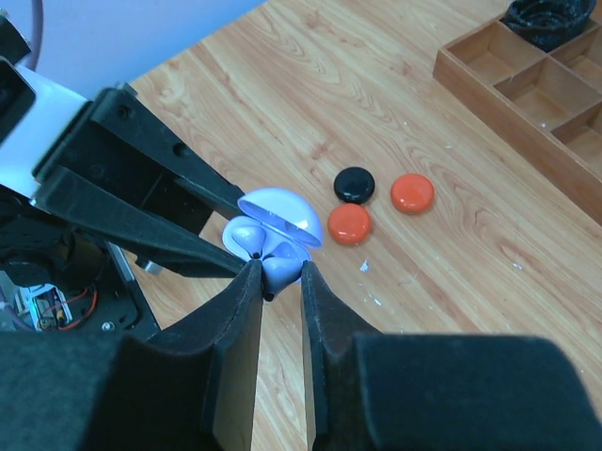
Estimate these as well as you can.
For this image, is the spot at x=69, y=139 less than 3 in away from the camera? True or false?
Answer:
false
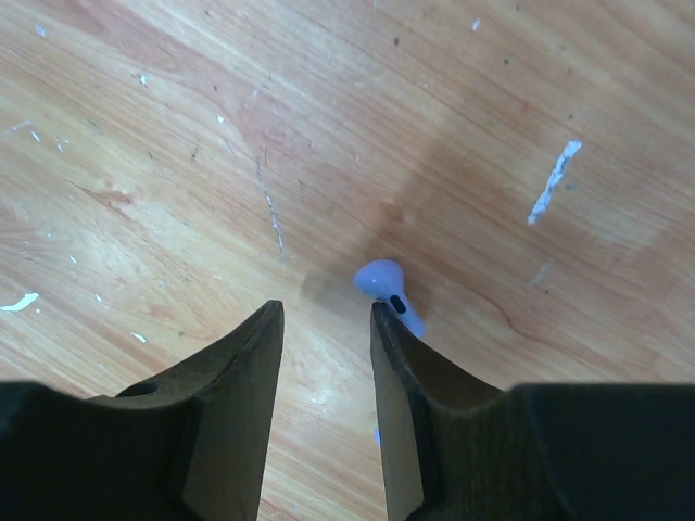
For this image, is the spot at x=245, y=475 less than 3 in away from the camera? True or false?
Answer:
false
